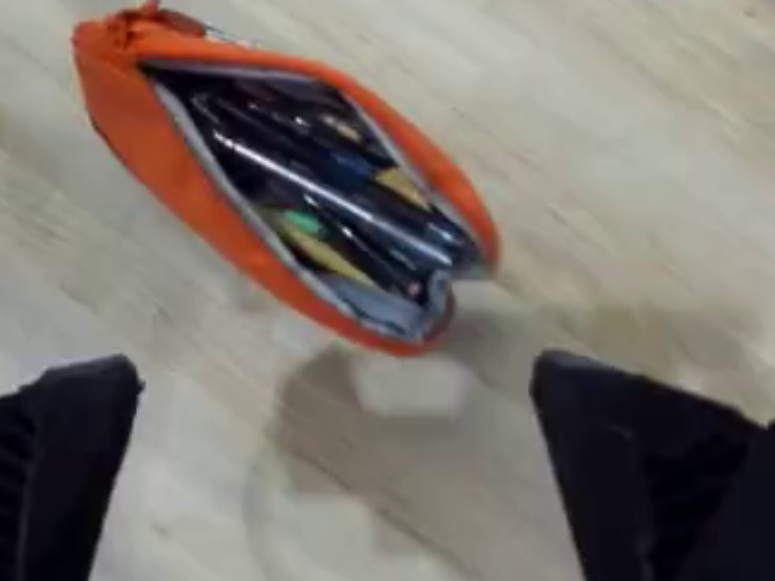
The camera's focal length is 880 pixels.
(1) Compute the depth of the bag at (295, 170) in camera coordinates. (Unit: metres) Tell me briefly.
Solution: The bag at (295, 170) is at a depth of 0.424 m.
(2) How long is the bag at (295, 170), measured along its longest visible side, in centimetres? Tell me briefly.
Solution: The estimate for the length of the bag at (295, 170) is 20.7 cm.
